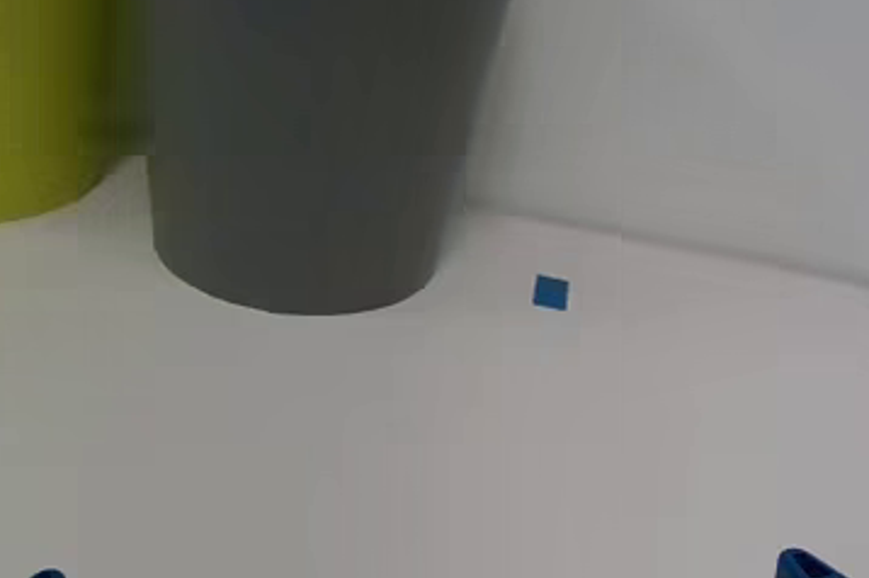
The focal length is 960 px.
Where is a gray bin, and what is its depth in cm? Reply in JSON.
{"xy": [319, 44], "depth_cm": 40.1}
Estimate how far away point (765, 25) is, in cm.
55.6
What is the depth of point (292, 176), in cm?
43.5
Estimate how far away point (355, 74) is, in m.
0.410
